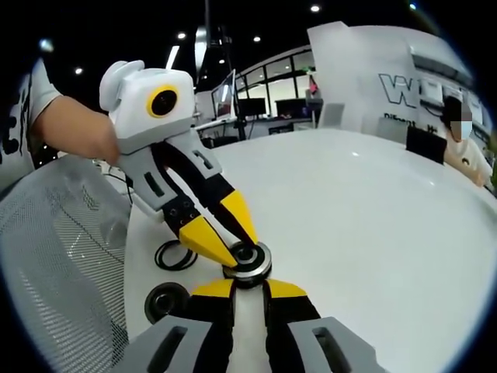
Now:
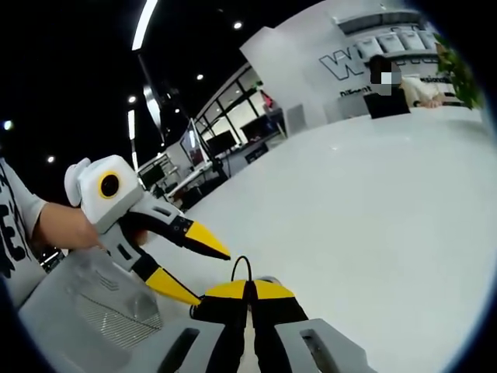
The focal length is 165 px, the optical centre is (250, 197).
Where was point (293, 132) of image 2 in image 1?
[324, 125]
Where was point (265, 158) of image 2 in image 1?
[290, 135]
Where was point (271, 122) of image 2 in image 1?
[307, 108]
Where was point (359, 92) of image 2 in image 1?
[403, 122]
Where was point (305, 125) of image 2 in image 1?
[339, 124]
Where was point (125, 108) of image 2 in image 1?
[171, 42]
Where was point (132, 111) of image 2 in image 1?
[177, 47]
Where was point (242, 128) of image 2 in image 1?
[277, 102]
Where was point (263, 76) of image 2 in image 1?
[317, 64]
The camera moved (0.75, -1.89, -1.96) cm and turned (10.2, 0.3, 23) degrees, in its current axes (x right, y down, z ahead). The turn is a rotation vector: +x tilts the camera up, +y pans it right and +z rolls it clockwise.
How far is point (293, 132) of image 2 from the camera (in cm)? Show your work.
In image 1: (324, 125)
Lens distortion: too large to triangulate
Depth by eye ≈ 161.7 cm
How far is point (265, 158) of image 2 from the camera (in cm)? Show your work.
In image 1: (290, 135)
Lens distortion: small
With the camera's turn undone = (290, 135) rotated by (-10.2, -0.3, -23) degrees = (267, 156)
Parallax in x = 267 - 265 = 2 px, too small to triangulate
Depth by eye ≈ 82.2 cm
